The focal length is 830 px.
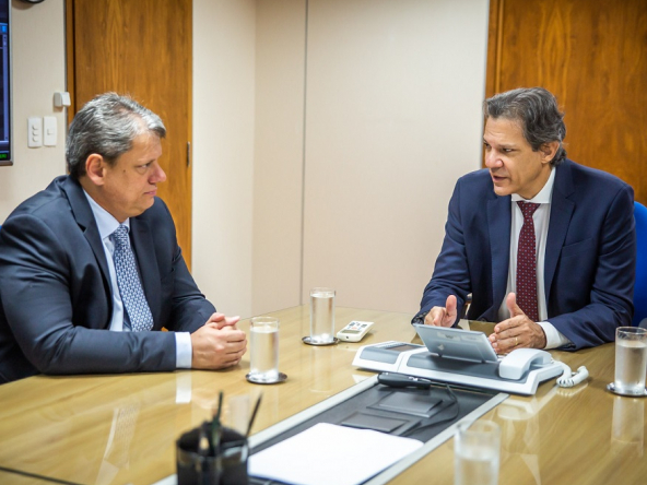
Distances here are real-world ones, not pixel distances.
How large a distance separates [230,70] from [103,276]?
274 centimetres

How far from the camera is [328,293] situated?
2.17 metres

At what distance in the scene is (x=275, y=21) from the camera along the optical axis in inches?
187

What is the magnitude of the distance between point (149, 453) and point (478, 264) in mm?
1620

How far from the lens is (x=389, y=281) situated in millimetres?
4612

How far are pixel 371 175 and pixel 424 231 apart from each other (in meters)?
0.43

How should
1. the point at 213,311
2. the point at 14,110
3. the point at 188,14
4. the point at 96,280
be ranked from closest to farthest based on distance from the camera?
1. the point at 96,280
2. the point at 213,311
3. the point at 14,110
4. the point at 188,14

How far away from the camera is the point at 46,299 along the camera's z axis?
6.33 feet

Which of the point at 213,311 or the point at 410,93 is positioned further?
the point at 410,93

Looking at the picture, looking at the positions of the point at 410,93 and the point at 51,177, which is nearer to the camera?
the point at 51,177

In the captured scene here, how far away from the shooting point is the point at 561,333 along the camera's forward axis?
2204 millimetres

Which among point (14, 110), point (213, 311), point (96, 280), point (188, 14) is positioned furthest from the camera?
point (188, 14)

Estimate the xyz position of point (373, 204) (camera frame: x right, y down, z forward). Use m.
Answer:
(0.27, -0.21, 4.60)

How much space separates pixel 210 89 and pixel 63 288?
8.68 feet

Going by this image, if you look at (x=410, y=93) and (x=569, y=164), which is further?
(x=410, y=93)

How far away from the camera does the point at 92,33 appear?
3623mm

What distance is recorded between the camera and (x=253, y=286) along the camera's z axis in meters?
5.05

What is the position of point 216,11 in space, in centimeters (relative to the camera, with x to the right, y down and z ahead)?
(-57, -124, 446)

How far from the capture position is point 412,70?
4414 millimetres

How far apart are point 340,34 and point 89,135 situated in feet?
8.73

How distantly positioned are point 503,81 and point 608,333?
7.13 feet

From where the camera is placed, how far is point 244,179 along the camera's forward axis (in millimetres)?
4864

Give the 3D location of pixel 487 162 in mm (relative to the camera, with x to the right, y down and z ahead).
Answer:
(540, -264, 2741)
